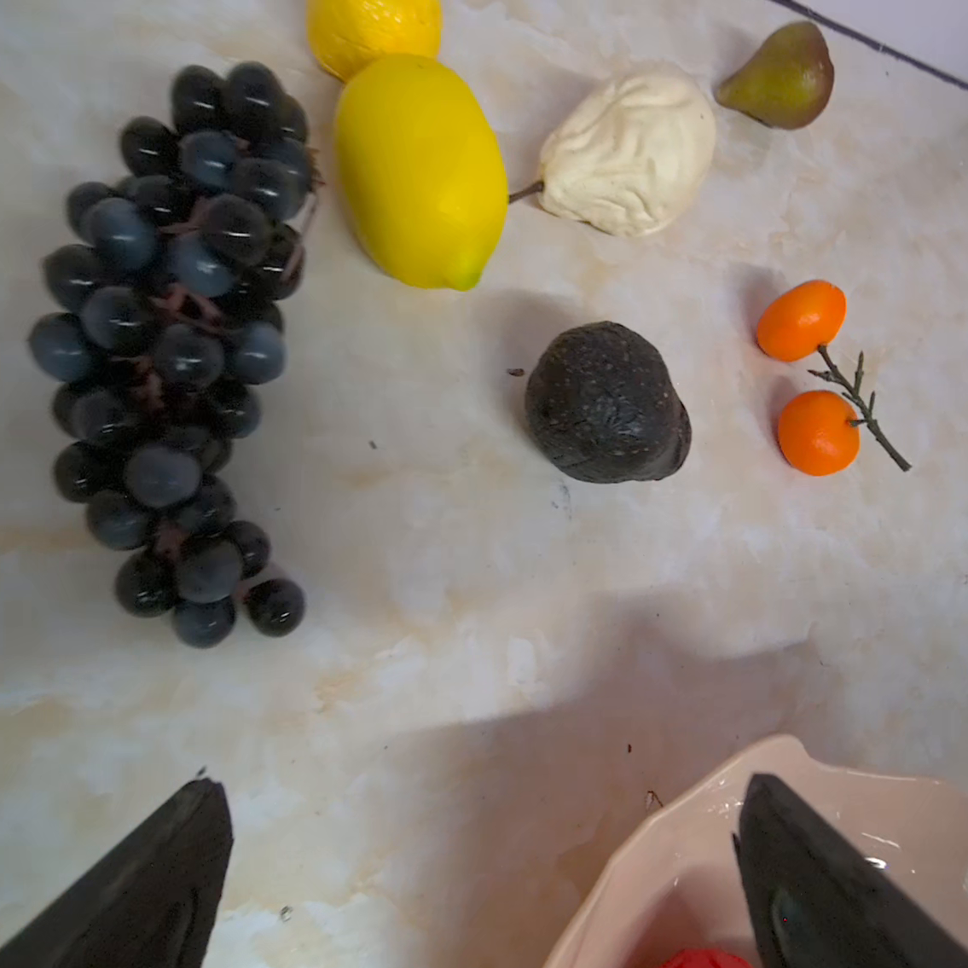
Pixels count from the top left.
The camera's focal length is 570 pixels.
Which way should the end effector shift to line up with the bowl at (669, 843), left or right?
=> right
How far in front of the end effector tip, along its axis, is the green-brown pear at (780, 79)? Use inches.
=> 13.5
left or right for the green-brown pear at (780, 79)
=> right
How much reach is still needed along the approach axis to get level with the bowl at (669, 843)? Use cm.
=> 6.0
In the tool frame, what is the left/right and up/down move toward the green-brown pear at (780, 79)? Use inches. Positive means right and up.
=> (7.3, 5.4)
